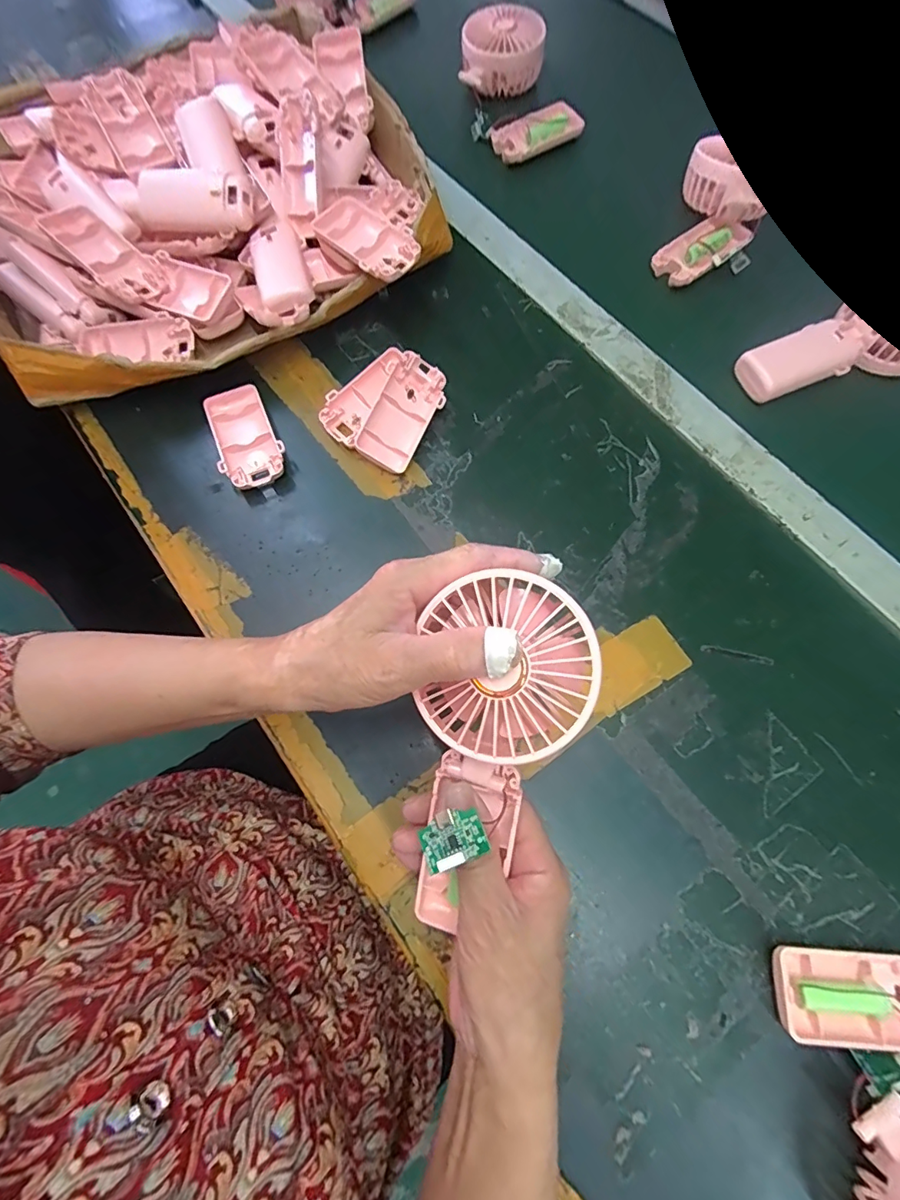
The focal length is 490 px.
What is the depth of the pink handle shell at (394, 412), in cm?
40.0
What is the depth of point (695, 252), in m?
0.451
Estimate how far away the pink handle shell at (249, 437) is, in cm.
40.3
